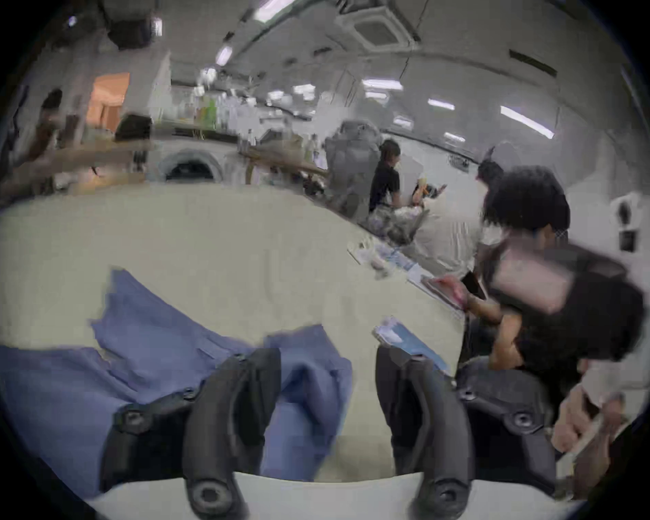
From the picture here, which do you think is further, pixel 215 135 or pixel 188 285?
pixel 215 135

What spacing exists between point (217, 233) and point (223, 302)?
0.235m

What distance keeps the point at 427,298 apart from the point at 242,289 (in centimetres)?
47.6

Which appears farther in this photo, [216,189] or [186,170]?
[186,170]

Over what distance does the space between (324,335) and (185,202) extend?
615 mm

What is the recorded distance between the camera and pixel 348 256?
0.562 metres

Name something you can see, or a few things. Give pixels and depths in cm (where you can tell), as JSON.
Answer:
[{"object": "pale green table cover", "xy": [224, 238], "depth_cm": 42.0}, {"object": "blue short-sleeved shirt", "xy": [146, 361]}]

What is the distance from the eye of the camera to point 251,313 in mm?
269

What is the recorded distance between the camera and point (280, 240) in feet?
1.670

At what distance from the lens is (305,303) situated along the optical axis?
1.084 feet

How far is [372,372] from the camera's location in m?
0.246

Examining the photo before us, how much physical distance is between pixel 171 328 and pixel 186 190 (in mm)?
705

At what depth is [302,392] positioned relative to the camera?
17.9 centimetres

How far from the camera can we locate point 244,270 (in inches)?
13.73

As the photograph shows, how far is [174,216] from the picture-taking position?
1.404 feet

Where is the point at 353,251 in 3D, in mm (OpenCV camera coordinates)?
(90, -26, 605)

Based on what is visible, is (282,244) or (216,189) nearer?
(282,244)

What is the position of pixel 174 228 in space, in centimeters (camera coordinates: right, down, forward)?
(-36.4, -7.6, 37.8)
